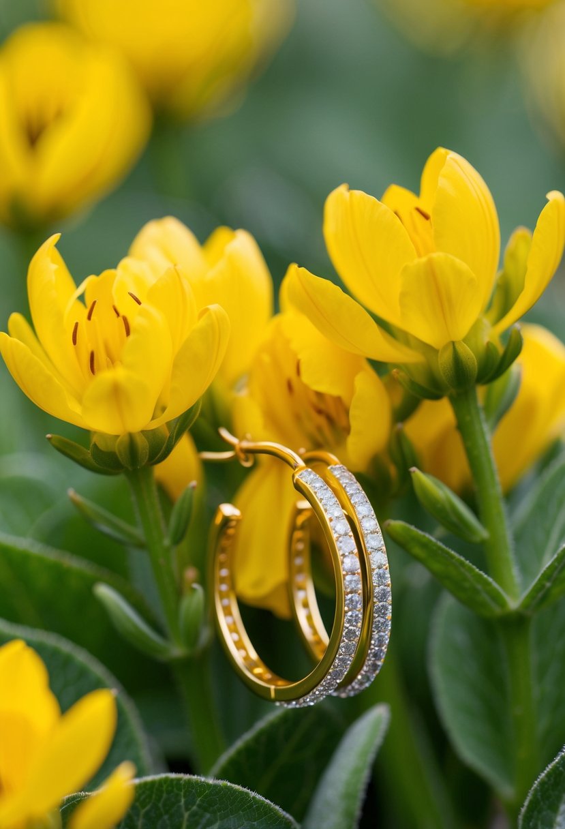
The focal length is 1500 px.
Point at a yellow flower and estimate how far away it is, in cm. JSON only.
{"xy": [307, 420], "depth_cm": 16.0}
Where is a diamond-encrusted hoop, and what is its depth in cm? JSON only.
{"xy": [344, 602], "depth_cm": 14.8}
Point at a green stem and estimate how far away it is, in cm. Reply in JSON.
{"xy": [510, 583], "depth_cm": 14.9}
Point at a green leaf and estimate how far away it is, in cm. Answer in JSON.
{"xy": [473, 692], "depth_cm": 16.9}
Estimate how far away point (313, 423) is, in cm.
16.0
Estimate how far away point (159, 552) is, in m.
0.151
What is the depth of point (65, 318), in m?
0.144
